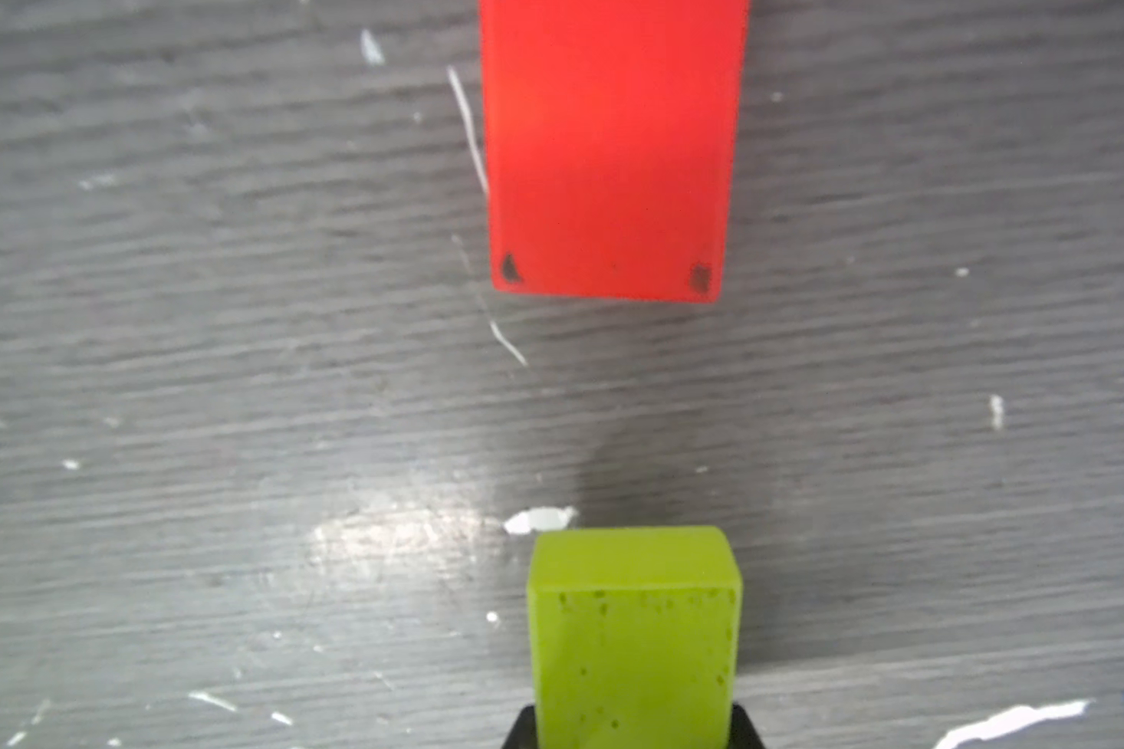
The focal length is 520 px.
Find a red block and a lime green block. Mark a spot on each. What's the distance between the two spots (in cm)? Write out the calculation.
Red block: pixel (612, 54), depth ≈ 5.5 cm
Lime green block: pixel (632, 593), depth ≈ 7.0 cm
Offset across the image ≈ 5.8 cm
Depth offset = 7.0 − 5.5 = 1.5 cm
Total distance = √(offset across the image² + depth offset²) = √(5.8² + 1.5²) = 6.0 cm
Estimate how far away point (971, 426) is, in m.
0.086
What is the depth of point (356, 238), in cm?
7.5
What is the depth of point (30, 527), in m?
0.091
